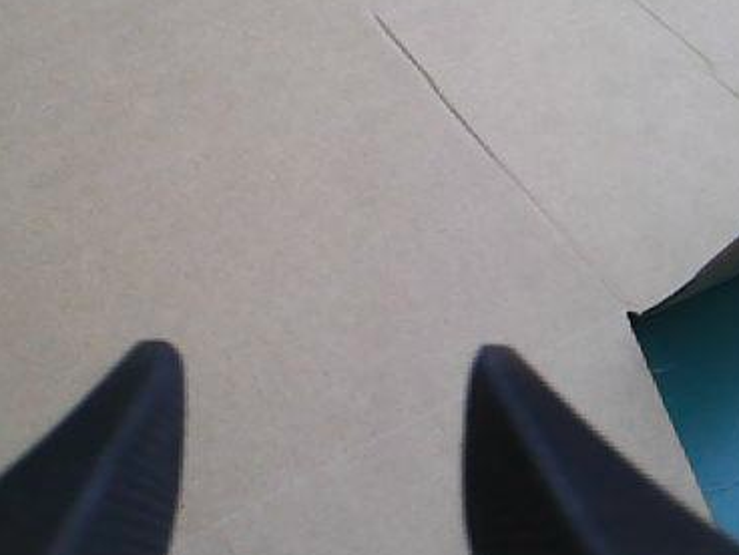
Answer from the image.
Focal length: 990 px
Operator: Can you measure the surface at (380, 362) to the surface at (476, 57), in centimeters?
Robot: approx 13.9cm
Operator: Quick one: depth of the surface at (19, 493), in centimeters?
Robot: Depth: 8.5cm.
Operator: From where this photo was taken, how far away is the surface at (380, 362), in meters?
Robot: About 0.295m.
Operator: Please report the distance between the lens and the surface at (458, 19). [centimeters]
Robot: It's 38.6cm away.
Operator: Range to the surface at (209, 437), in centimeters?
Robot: That's 27.9cm.
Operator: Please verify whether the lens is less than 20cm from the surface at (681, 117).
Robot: No
